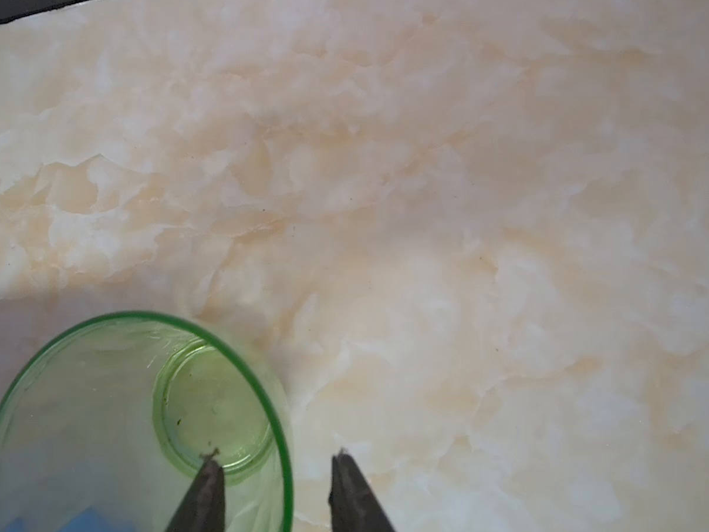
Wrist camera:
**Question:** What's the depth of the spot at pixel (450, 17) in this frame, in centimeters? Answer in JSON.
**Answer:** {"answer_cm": 20.9}

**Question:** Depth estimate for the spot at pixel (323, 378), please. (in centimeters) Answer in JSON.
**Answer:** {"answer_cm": 18.7}

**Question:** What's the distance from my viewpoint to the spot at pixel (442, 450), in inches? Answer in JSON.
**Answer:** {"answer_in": 7.4}

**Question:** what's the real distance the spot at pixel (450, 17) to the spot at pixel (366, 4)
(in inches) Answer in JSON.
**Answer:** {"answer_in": 1.7}

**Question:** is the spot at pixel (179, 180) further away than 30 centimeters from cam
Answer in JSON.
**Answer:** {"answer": false}

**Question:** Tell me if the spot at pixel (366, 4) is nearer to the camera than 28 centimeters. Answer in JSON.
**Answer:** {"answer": true}

